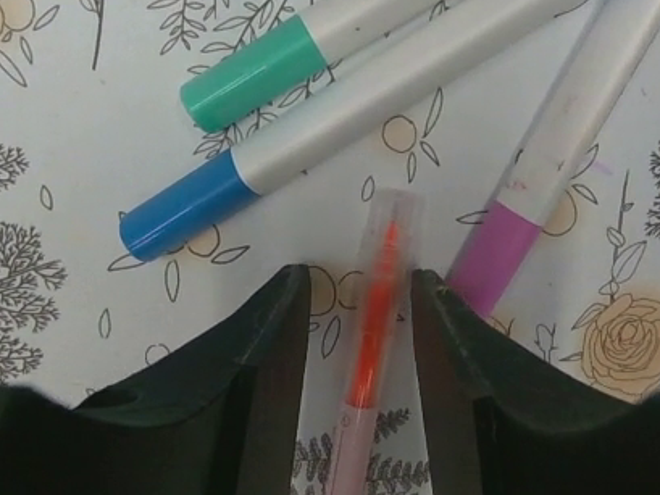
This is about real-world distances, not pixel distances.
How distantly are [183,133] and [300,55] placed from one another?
1.32 inches

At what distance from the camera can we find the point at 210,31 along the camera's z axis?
0.14 meters

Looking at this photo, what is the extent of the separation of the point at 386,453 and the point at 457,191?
2.83 inches

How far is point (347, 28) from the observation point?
127 mm

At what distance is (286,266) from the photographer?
0.476 feet

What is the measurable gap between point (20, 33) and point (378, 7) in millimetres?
77

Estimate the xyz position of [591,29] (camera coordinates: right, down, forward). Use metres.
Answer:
(0.059, -0.049, 0.137)

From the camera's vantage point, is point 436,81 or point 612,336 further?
point 612,336

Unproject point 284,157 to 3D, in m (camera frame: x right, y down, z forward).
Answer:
(-0.010, -0.020, 0.138)

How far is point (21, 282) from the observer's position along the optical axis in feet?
0.50

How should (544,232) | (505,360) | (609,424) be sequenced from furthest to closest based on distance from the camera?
1. (544,232)
2. (505,360)
3. (609,424)

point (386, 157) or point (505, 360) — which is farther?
point (386, 157)

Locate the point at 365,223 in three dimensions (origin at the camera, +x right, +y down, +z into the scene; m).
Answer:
(0.009, -0.006, 0.150)

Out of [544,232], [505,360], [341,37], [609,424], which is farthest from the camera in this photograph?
[544,232]

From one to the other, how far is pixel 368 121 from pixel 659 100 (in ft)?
0.23

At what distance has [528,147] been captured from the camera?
0.470ft

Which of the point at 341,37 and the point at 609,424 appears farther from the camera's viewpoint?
the point at 341,37

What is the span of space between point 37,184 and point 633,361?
152 mm

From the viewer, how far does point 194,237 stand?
5.93 inches

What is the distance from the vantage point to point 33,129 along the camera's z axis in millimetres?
143

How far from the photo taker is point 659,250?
15.3 centimetres

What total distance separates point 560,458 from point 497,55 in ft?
0.37

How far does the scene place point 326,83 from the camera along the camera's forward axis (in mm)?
140
